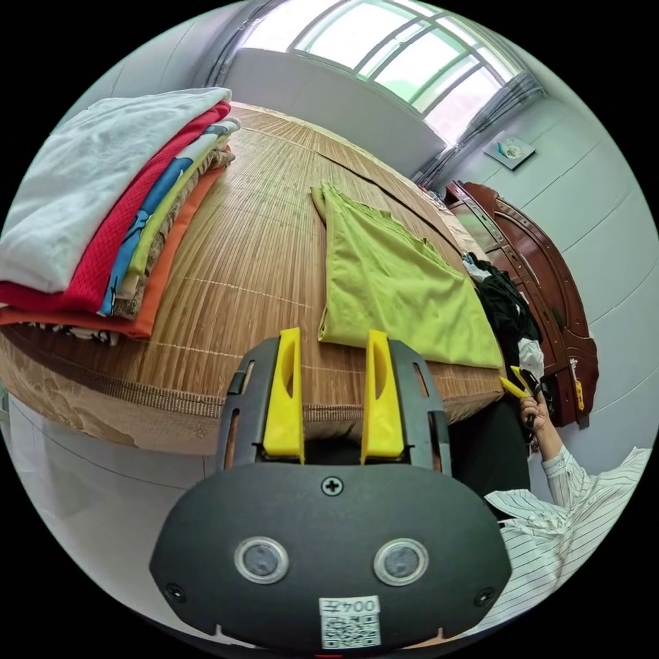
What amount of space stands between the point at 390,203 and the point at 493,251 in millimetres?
1114

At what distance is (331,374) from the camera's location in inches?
6.94

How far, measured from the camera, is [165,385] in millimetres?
103

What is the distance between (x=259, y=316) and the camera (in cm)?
16.4

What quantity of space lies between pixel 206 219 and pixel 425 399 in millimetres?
271

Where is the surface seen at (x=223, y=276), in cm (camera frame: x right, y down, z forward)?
(-10.1, -5.5, 16.0)

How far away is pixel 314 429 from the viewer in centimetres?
15.8

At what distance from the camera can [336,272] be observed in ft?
0.71

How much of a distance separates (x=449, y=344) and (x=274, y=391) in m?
0.33

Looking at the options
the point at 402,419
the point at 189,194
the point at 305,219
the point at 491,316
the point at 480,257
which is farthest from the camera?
the point at 480,257

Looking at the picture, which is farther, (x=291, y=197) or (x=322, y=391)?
(x=291, y=197)

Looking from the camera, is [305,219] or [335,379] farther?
[305,219]

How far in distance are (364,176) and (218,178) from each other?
1.826 ft

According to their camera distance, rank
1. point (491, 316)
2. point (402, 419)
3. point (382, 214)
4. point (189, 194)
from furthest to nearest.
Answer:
point (491, 316) → point (382, 214) → point (189, 194) → point (402, 419)

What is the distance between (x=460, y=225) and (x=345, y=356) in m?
1.72

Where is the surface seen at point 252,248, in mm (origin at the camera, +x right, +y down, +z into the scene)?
(-87, -97, 192)

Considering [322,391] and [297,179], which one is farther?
[297,179]

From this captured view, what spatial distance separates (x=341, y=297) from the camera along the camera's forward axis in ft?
0.67

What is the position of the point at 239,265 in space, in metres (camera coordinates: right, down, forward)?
(-0.093, -0.070, 0.174)

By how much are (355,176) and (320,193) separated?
14.32 inches

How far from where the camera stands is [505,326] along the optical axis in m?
0.57

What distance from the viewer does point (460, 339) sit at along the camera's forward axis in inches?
13.27

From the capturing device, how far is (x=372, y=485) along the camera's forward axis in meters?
0.04
